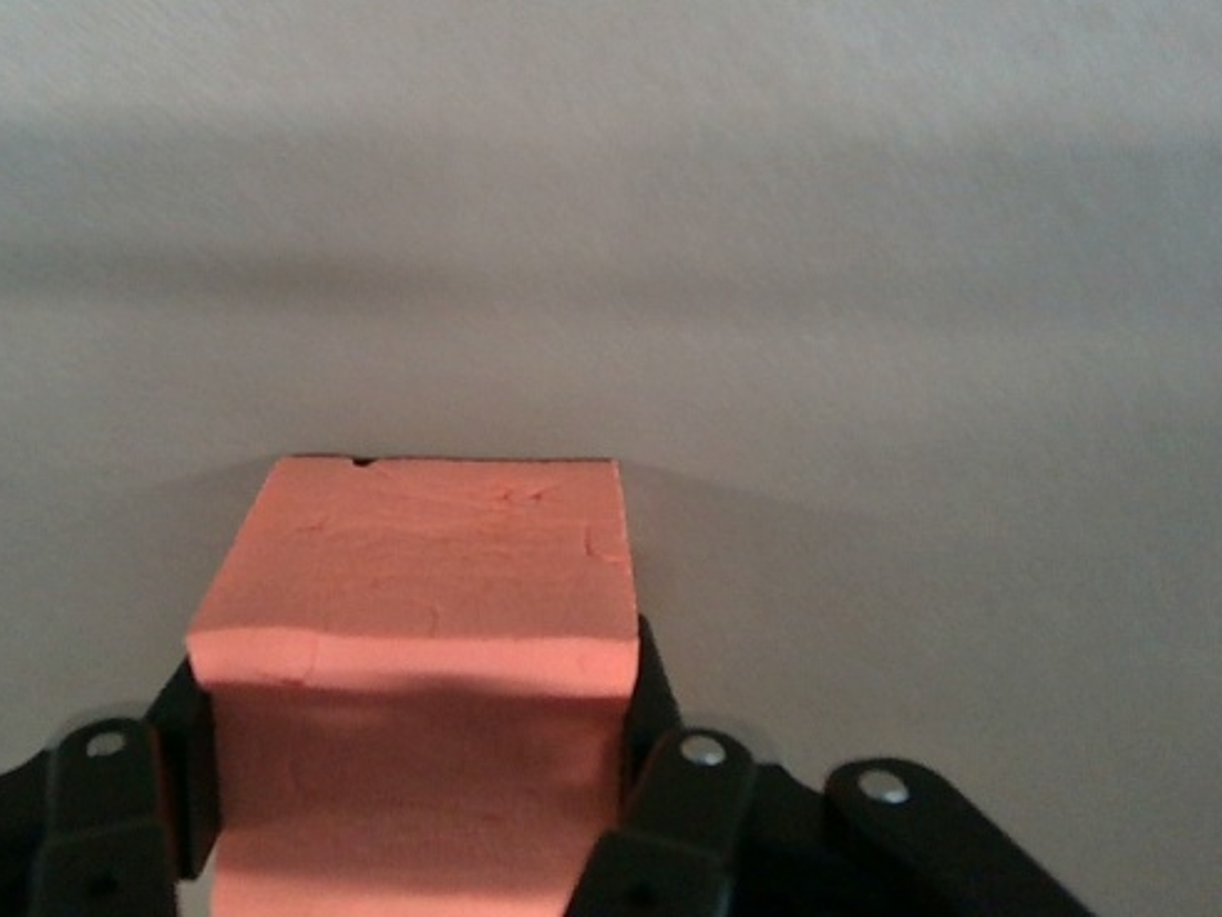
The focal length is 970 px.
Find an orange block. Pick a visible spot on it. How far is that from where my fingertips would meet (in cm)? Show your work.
Where the fingertips would meet: pixel (431, 695), depth ≈ 16.4 cm
Orange block: pixel (416, 632), depth ≈ 13.1 cm
Ahead = object depth - fingertip depth = 13.1 - 16.4 = -3.3 cm
Right of the fingertips ≈ 0.0 cm
Down from the fingertips ≈ -2.1 cm
Total distance = √(ahead² + right² + down²) = √((-3.3)² + 0.0² + (-2.1)²) = 3.9 cm
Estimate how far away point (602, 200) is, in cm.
16.2
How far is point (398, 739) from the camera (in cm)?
13.4
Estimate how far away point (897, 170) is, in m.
0.157
